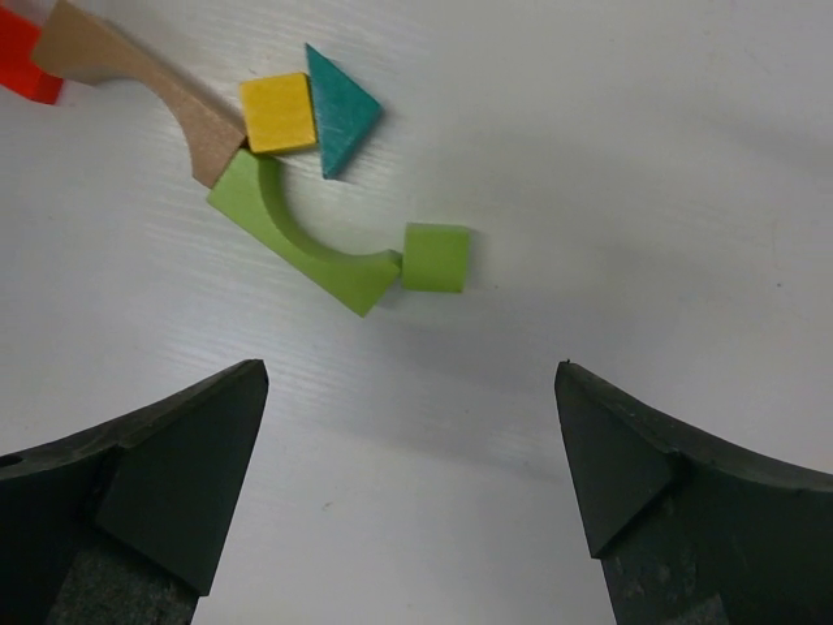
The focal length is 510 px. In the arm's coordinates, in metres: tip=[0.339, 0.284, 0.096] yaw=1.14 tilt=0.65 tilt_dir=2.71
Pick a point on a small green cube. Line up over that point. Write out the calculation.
Small green cube: at (435, 259)
Spot straight below the gripper: (417, 311)
Error right in the picture ≈ 0.008 m
Error up in the picture ≈ 0.027 m
Picture right, in the arm's axes = (cos(yaw), sin(yaw)) = (cos(1.14), sin(1.14)) = (0.418, 0.909)
Picture up, in the arm's axes = (-sin(yaw), cos(yaw)) = (-0.909, 0.418)
Move = error right × picture right + error up × picture up = 0.008 × (0.418, 0.909) + 0.027 × (-0.909, 0.418) = (-0.021, 0.019) m
Goal = tip + move = (0.339, 0.284) + (-0.021, 0.019) = (0.318, 0.303) m
Distance to move = √((-0.021)² + 0.019²) = 0.028 m
Already lined up (within 0.02 m)? 0.028 ≥ 0.02, so no
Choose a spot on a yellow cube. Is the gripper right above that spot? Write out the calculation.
Yellow cube: at (276, 100)
Spot straight below the gripper: (417, 311)
Error right in the picture ≈ -0.049 m
Error up in the picture ≈ 0.084 m
Picture right, in the arm's axes = (cos(yaw), sin(yaw)) = (cos(1.14), sin(1.14)) = (0.418, 0.909)
Picture up, in the arm's axes = (-sin(yaw), cos(yaw)) = (-0.909, 0.418)
Move = error right × picture right + error up × picture up = -0.049 × (0.418, 0.909) + 0.084 × (-0.909, 0.418) = (-0.097, -0.009) m
Goal = tip + move = (0.339, 0.284) + (-0.097, -0.009) = (0.242, 0.275) m
Distance to move = √((-0.097)² + (-0.009)²) = 0.097 m
Lined up (within 0.02 m)? 0.097 ≥ 0.02, so no
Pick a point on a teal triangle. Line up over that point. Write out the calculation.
Teal triangle: at (348, 111)
Spot straight below the gripper: (417, 311)
Error right in the picture ≈ -0.024 m
Error up in the picture ≈ 0.080 m
Picture right, in the arm's axes = (cos(yaw), sin(yaw)) = (cos(1.14), sin(1.14)) = (0.418, 0.909)
Picture up, in the arm's axes = (-sin(yaw), cos(yaw)) = (-0.909, 0.418)
Move = error right × picture right + error up × picture up = -0.024 × (0.418, 0.909) + 0.080 × (-0.909, 0.418) = (-0.083, 0.012) m
Goal = tip + move = (0.339, 0.284) + (-0.083, 0.012) = (0.256, 0.296) m
Distance to move = √((-0.083)² + 0.012²) = 0.084 m
Already lined up (within 0.02 m)? 0.084 ≥ 0.02, so no
